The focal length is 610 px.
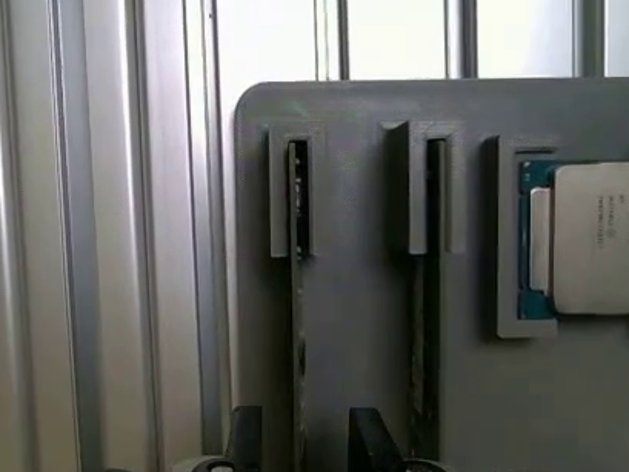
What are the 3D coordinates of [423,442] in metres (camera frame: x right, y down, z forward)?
(0.032, 0.060, 0.179)

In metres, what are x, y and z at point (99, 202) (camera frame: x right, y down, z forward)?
(-0.067, -0.010, 0.182)

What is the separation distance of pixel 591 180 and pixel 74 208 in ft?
0.50

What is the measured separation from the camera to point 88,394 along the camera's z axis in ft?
0.60

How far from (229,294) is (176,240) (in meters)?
0.02

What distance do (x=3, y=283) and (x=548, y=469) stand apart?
0.18 meters

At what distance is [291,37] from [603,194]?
3.95 inches

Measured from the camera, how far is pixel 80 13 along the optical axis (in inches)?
7.15

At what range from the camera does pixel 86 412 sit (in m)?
0.18

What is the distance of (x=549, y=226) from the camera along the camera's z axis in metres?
0.17

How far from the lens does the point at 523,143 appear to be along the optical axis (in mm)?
176

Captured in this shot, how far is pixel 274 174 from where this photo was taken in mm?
160

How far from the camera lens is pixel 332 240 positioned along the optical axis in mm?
182

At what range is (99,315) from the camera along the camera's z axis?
0.18 metres

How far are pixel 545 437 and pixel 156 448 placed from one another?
12.1cm

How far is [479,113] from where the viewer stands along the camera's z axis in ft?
0.61

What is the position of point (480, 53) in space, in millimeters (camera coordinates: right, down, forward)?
(51, -56, 192)

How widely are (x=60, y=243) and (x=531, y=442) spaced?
0.16 m
